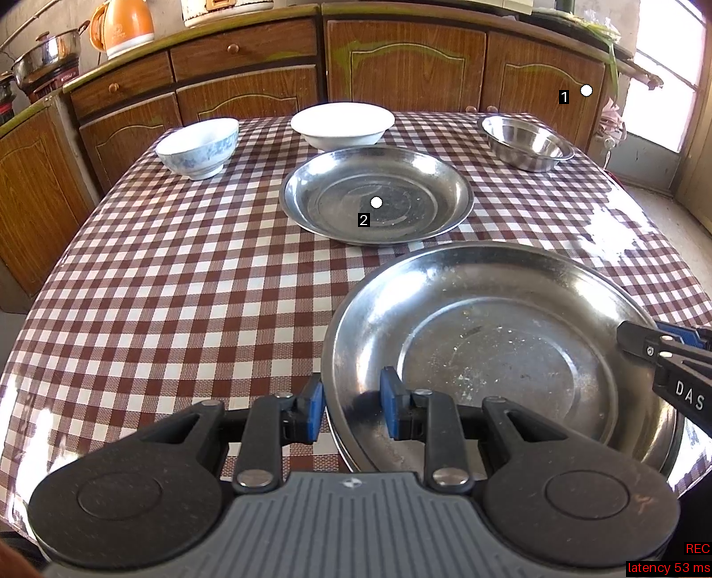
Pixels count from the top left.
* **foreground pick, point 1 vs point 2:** point 2
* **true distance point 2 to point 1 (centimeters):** 80.8
